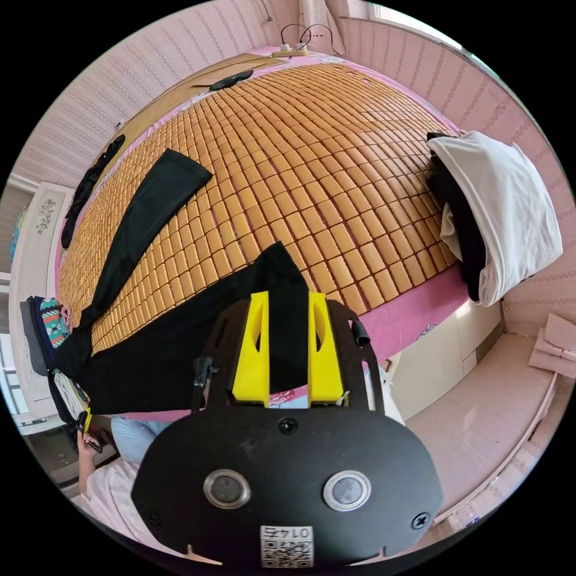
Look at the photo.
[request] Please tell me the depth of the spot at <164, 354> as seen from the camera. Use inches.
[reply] 8.3 in
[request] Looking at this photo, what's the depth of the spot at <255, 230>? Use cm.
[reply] 19.9 cm
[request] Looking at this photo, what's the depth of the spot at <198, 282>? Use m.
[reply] 0.205 m
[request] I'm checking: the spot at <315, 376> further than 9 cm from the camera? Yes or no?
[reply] no
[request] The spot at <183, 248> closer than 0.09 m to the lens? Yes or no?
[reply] no
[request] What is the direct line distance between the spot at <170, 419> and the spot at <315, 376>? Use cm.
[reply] 36.9 cm
